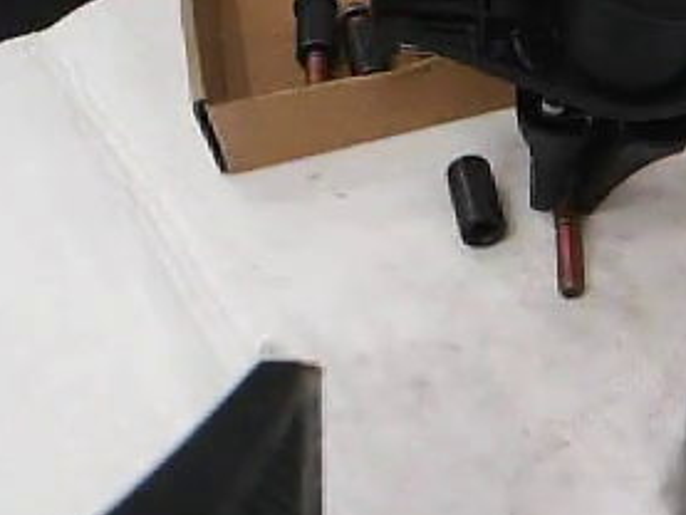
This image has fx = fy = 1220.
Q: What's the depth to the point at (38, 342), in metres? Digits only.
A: 0.465
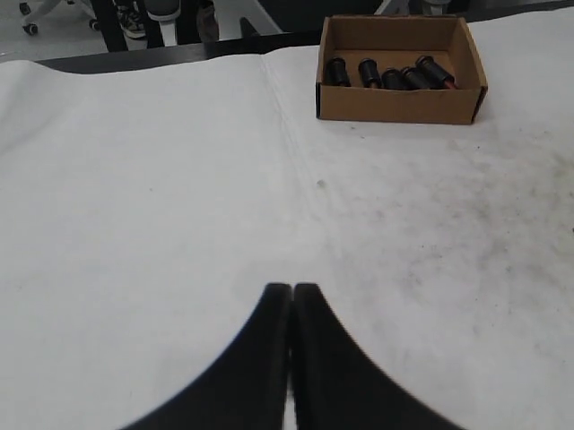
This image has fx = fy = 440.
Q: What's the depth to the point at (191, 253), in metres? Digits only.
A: 0.322
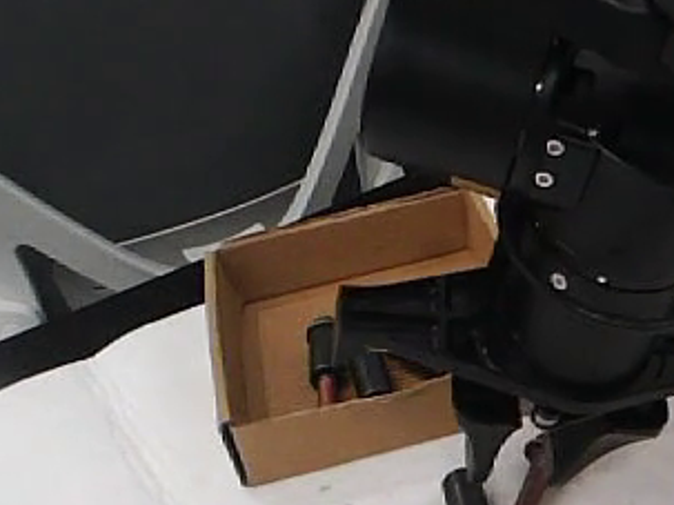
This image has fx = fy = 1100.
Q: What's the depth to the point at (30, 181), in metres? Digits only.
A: 0.874
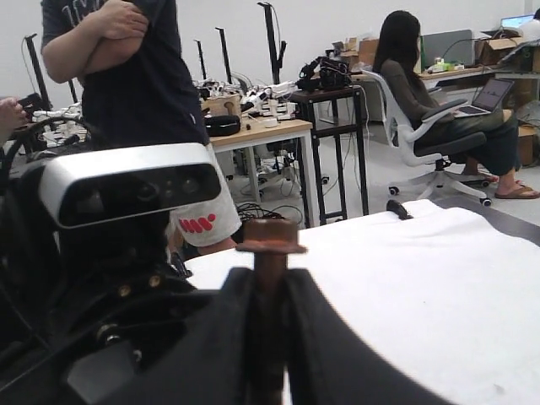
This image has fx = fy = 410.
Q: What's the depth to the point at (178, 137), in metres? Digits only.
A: 1.125
